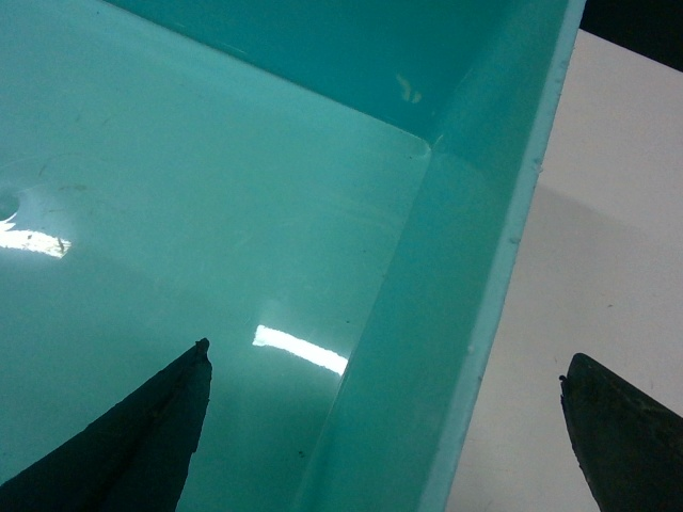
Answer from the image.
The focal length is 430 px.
From where the picture was taken, point (x=630, y=401) is about 8.0 centimeters away.
Point (x=57, y=69) appears at a camera distance of 19.4 centimeters.
The distance from point (x=221, y=219) to point (x=394, y=127) is 9.5 centimeters.
The estimated depth of point (x=36, y=148) from the camera is 18.1 centimeters.
Looking through the camera, point (x=335, y=201) is about 19.3 centimeters away.
When point (x=221, y=219) and point (x=394, y=127) are compared by camera distance, the farther is point (x=394, y=127).
